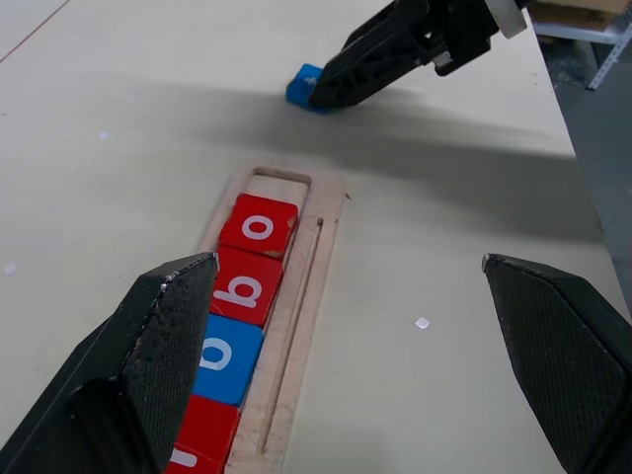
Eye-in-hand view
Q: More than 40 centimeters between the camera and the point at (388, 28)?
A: No.
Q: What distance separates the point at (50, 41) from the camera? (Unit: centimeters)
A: Roughly 25.9 centimeters.
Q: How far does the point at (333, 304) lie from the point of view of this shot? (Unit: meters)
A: 0.169 meters, roughly.
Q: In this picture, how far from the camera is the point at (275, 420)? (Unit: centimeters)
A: Roughly 13.8 centimeters.
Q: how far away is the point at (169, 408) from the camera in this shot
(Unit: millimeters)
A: 72 millimeters.
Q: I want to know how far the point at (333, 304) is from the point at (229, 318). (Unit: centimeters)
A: About 4.4 centimeters, straight-line.
